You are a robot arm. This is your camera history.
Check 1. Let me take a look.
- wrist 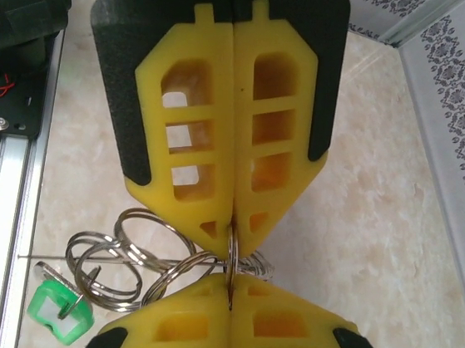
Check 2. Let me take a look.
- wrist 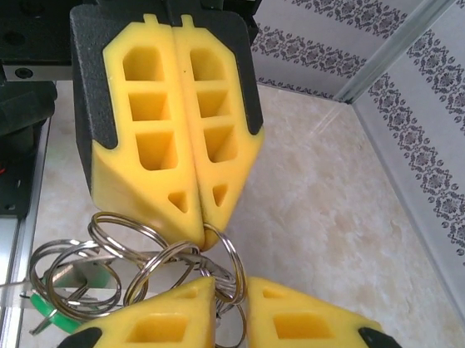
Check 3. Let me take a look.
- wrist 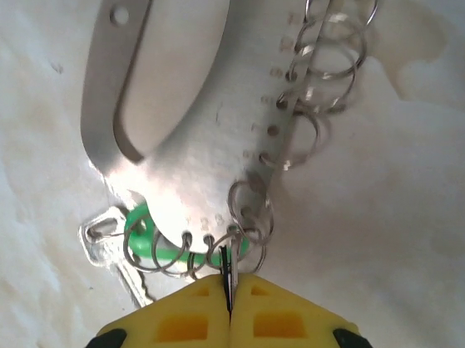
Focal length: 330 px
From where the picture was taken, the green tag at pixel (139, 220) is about 12.9cm away.
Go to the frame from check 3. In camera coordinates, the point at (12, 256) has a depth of 14.2cm.
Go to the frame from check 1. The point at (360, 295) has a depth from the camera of 50.3cm.
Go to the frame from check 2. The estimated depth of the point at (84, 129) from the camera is 8.7cm.
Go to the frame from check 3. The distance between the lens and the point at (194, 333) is 7.3cm.
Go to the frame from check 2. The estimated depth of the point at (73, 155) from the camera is 46.3cm.
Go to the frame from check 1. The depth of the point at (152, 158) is 7.3cm.
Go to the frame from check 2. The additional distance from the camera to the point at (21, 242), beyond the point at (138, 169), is 29.5cm.
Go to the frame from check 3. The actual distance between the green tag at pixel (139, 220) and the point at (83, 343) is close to 6.3cm.
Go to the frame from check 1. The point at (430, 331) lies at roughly 54.3cm from the camera.
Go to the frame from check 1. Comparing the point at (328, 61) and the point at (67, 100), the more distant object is the point at (67, 100).
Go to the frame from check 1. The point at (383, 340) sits 49.5cm from the camera.
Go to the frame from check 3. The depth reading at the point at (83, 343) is 14.1cm.
